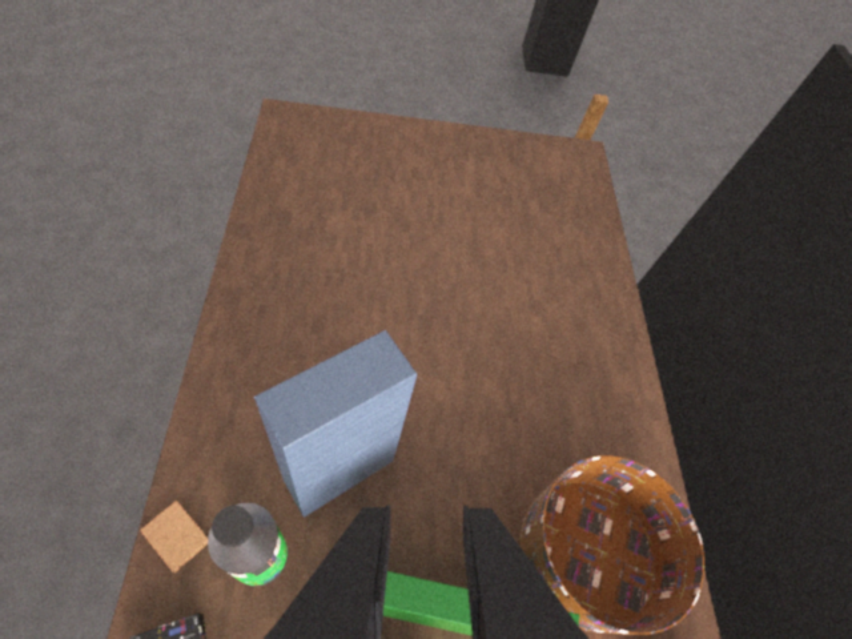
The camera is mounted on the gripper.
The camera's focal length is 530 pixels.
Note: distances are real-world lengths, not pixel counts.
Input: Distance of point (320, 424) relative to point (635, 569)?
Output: 18 inches
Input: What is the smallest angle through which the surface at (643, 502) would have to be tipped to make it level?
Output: 87°
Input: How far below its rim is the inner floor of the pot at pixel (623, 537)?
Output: 4 inches
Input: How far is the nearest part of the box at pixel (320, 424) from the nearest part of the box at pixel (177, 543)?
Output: 4 inches
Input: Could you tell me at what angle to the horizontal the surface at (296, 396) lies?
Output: 0°
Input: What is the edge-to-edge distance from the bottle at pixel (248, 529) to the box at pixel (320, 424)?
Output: 1 inch
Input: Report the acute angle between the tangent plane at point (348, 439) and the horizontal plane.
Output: 90°
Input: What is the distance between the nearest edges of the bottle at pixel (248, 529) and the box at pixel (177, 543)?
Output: 1 inch
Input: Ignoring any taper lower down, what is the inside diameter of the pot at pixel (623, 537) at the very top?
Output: 7 inches
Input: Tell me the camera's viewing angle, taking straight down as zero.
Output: 33°
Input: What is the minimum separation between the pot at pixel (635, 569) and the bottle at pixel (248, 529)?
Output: 10 inches
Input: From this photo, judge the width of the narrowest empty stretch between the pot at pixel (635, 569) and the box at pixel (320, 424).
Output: 7 inches
